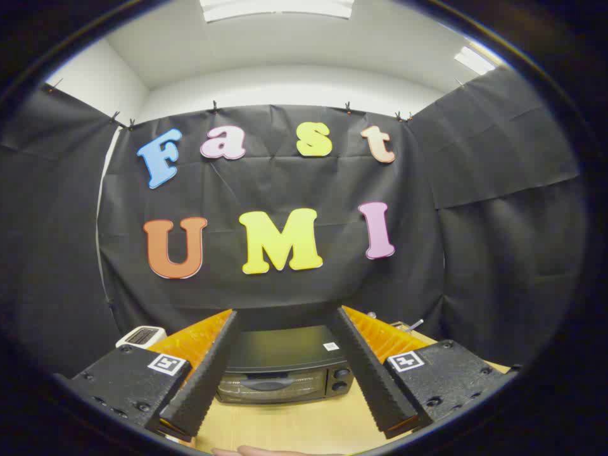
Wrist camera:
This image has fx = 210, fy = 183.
Prompt: What distance separates the spot at 448,317 from the camera? No need to be exact.
Response: about 0.87 m

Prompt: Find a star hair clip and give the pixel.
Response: not in the image

Prompt: Check the photo: how much farther is the spot at 449,242 than the horizontal door handle @ 265,383? No need to be exact.
Response: about 0.65 m

Prompt: Next, the distance between the toaster oven @ 284,367 and the spot at 311,115. No need to be exact.
Response: about 1.32 m

